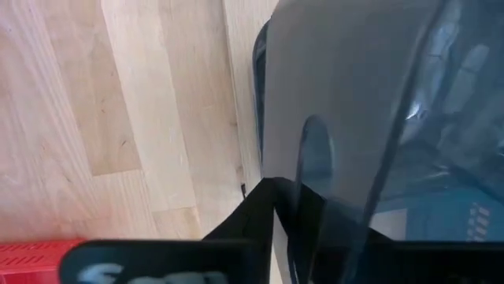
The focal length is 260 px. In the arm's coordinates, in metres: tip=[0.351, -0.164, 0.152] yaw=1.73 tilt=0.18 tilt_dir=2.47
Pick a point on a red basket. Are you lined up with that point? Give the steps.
Red basket: pixel (30, 259)
Spot straight below the gripper: (242, 126)
Offset right in the image ~ -0.194 m
Offset up in the image ~ -0.112 m
Image right, in the arm's axes = (cos(yaw), sin(yaw)) = (cos(1.73), sin(1.73)) = (-0.159, 0.987)
Image up, in the arm's axes = (-sin(yaw), cos(yaw)) = (-0.987, -0.159)
Move = offset right * image right + offset up * image up = -0.194 * (-0.159, 0.987) + (-0.112) * (-0.987, -0.159) = (0.141, -0.174) m
Goal = tip + move = (0.351, -0.164) + (0.141, -0.174) = (0.492, -0.338) m
Length of the move = sqrt(0.141**2 + (-0.174)**2) = 0.224 m
Lined up (within 0.02 m)? 0.224 >= 0.02, so no
